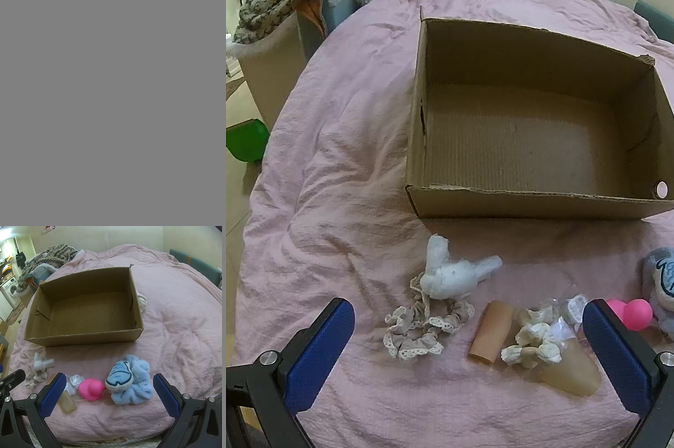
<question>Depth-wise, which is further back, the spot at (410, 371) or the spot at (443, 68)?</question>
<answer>The spot at (443, 68).</answer>
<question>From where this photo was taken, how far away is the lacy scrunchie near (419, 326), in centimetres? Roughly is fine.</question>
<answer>20 centimetres.</answer>
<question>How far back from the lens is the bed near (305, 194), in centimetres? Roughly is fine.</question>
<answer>29 centimetres.</answer>
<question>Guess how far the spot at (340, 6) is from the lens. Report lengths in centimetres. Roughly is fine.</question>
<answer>41 centimetres.</answer>
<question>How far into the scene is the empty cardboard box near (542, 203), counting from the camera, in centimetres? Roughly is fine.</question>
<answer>21 centimetres.</answer>
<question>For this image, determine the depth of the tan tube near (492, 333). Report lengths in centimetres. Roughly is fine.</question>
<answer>20 centimetres.</answer>
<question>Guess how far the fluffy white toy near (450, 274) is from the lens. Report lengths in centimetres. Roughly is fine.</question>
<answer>20 centimetres.</answer>
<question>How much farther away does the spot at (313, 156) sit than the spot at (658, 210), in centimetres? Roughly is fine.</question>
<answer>9 centimetres.</answer>
